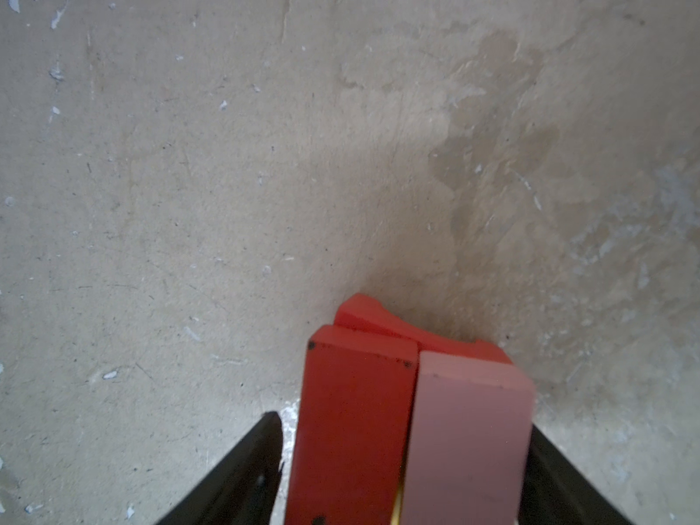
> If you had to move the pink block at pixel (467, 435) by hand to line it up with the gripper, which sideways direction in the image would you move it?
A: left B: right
A
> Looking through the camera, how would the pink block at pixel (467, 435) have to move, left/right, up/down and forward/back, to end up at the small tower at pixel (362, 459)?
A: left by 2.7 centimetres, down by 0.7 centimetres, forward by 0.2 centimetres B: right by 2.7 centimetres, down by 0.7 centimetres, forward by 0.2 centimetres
A
